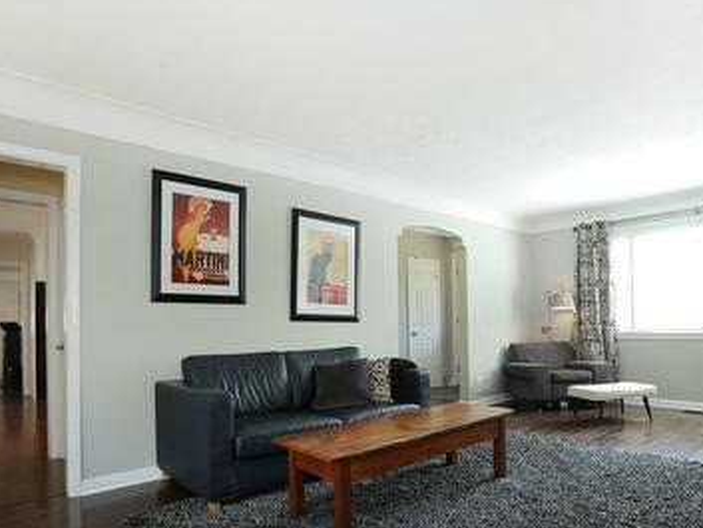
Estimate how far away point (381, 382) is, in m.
3.773
